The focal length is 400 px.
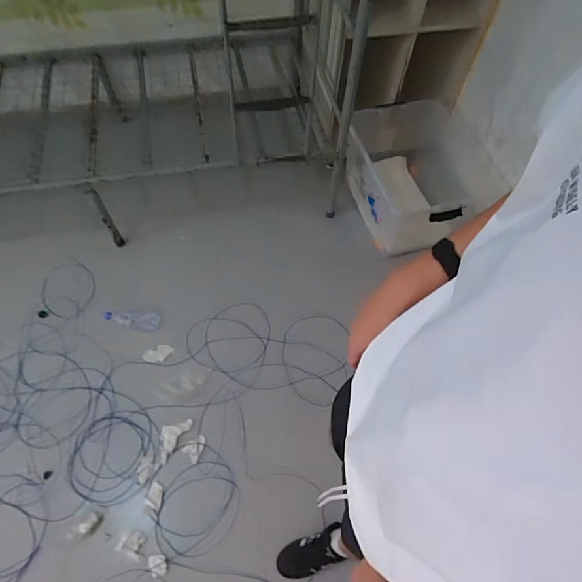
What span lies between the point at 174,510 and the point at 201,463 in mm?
162

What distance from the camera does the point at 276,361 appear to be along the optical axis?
5.436 feet

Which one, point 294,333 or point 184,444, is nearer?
point 184,444

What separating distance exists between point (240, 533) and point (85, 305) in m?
1.137

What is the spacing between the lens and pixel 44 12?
2144mm

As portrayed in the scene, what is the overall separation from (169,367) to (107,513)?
0.531 metres

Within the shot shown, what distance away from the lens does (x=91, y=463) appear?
1431 millimetres

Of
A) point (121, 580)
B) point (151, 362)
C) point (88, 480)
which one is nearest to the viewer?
point (121, 580)

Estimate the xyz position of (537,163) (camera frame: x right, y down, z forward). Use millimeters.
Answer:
(174, -91, 286)

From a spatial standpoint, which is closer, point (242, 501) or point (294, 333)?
point (242, 501)

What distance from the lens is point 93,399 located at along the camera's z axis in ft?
5.087

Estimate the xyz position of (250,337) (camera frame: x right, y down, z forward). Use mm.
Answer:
(-170, 198, 1712)

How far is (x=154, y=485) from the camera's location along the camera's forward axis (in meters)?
1.390

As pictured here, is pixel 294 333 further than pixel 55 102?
No

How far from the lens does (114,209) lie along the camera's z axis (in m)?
1.800

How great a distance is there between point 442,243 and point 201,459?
124.2 cm

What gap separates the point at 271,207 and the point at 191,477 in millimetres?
1275

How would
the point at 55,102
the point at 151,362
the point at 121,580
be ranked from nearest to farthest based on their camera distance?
the point at 121,580 < the point at 151,362 < the point at 55,102

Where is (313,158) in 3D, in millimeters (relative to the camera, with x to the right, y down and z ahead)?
(97, -571, 1742)

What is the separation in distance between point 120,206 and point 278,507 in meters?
1.394

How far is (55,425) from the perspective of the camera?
4.920 ft

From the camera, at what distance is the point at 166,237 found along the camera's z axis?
2.043m

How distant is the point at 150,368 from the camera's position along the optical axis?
5.321 ft
